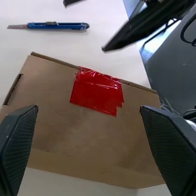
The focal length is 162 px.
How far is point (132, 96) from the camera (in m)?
0.157
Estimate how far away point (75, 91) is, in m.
0.143
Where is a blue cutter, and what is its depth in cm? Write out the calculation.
Location: (56, 26)
Edge pixels: (9, 24), (89, 26)
Span in the image = sqrt((89 - 9)^2 + (26 - 24)^2) = 80 px
True span ≈ 13.8 cm
Depth = focal length * true span / span in the image = 162 * 13.8 / 80 = 27.9 cm
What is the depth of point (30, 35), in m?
0.252
